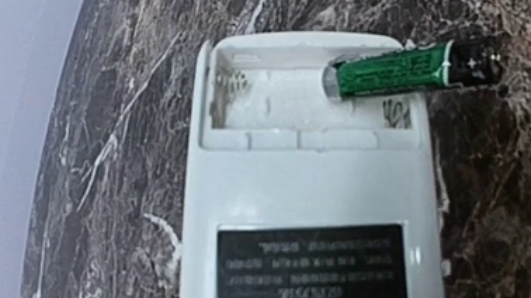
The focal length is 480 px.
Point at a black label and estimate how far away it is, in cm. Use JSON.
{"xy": [295, 270], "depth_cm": 9.2}
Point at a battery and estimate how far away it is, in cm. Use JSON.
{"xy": [448, 65], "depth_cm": 9.3}
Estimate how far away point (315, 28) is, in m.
0.180
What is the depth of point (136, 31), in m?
0.318
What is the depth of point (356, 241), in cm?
9.4
